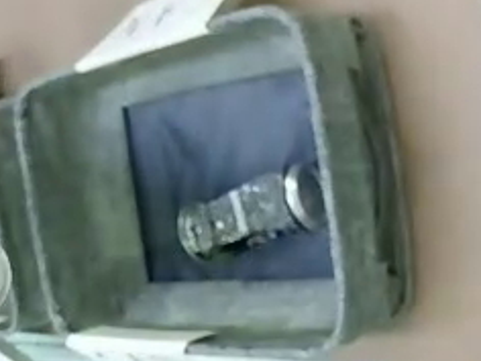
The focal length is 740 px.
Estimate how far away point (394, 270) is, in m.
0.49
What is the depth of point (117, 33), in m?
0.57
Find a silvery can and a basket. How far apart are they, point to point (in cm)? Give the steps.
Silvery can: pixel (247, 217), depth ≈ 54.7 cm
Basket: pixel (369, 184), depth ≈ 46.5 cm
Offset in the image plane ≈ 7.2 cm
Depth offset = 54.7 - 46.5 = 8.2 cm
Straight-line distance = sqrt(offset in the image plane^2 + depth offset^2) = sqrt(7.2^2 + 8.2^2) = 10.9 cm
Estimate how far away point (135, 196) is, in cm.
66.8
